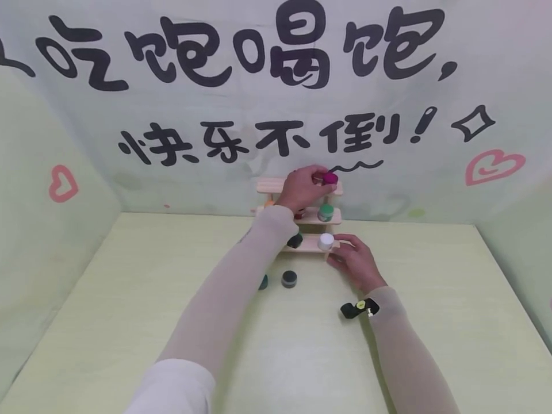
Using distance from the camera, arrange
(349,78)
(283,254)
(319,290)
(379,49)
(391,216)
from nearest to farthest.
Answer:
(379,49) < (349,78) < (319,290) < (283,254) < (391,216)

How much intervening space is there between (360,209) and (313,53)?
455 mm

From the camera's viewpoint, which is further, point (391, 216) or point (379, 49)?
point (391, 216)

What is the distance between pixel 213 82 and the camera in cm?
45.5

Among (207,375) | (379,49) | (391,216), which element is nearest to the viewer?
(207,375)

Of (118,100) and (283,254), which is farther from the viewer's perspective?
(283,254)

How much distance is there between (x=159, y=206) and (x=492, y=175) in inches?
31.97

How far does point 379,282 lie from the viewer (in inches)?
20.31

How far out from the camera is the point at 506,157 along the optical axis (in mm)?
518

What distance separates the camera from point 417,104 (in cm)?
45.6

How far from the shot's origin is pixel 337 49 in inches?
15.44

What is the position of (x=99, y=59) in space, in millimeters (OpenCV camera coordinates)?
(-265, -247, 425)

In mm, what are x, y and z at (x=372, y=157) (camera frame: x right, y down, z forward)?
(209, -118, 564)

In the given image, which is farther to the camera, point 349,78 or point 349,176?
point 349,176

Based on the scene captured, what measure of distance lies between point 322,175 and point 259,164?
14.5 centimetres

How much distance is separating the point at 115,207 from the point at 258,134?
0.458 metres

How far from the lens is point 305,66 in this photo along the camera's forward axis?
0.417m

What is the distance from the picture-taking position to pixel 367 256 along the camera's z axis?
552mm

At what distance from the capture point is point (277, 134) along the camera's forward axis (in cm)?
53.3

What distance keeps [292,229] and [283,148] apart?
0.199 m

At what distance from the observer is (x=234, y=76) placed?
44.2cm

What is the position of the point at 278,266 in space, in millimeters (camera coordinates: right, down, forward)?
(7, 155, 630)

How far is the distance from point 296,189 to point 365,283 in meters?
0.251
